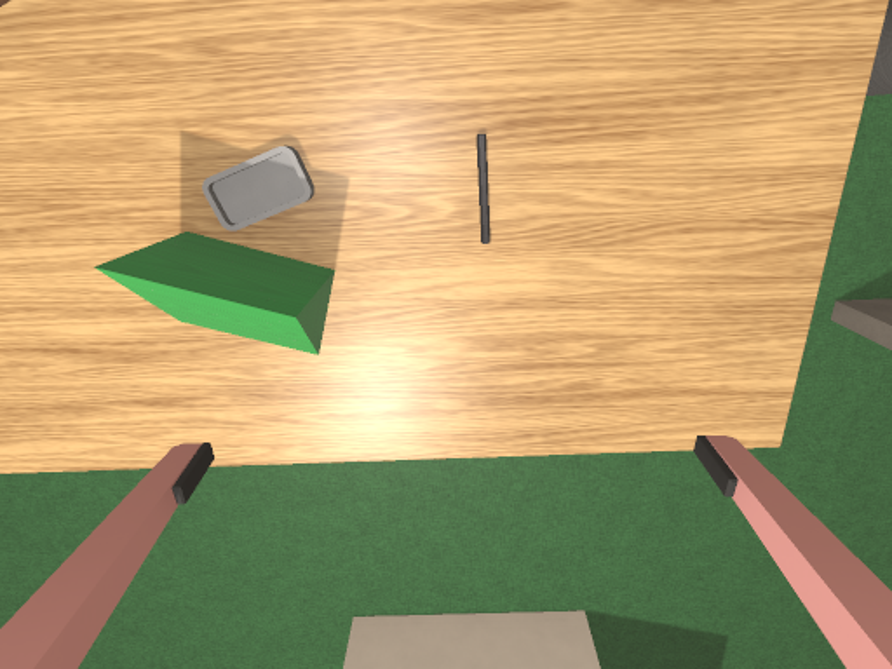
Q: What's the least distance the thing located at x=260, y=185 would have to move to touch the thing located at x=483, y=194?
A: around 0.130 m
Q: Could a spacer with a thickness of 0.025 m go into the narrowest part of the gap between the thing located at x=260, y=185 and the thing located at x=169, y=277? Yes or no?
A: no
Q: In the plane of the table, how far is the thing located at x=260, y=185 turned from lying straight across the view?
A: around 21 degrees
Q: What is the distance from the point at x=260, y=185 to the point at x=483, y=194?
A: around 0.175 m
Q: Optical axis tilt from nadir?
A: around 22 degrees
